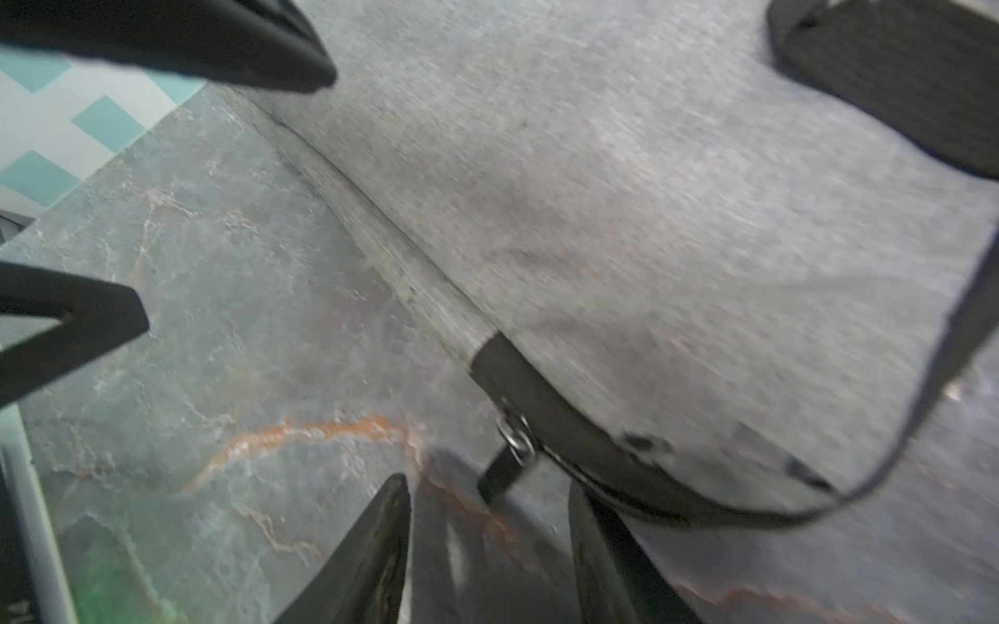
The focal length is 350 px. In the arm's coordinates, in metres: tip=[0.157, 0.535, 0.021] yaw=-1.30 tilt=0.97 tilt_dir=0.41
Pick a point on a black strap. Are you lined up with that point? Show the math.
Black strap: pixel (903, 57)
Spot straight below the gripper: (499, 506)
Gap right in the picture ≈ 0.112 m
Gap up in the picture ≈ 0.093 m
Picture right, in the arm's axes = (cos(yaw), sin(yaw)) = (cos(-1.30), sin(-1.30)) = (0.267, -0.964)
Picture up, in the arm's axes = (-sin(yaw), cos(yaw)) = (0.964, 0.267)
Move = gap right × picture right + gap up × picture up = 0.112 × (0.267, -0.964) + 0.093 × (0.964, 0.267) = (0.120, -0.083) m
Target = tip + move = (0.157, 0.535) + (0.120, -0.083) = (0.277, 0.452) m
Length of the move = √(0.120² + (-0.083)²) = 0.146 m
Lined up (within 0.02 m)? 0.146 ≥ 0.02, so no
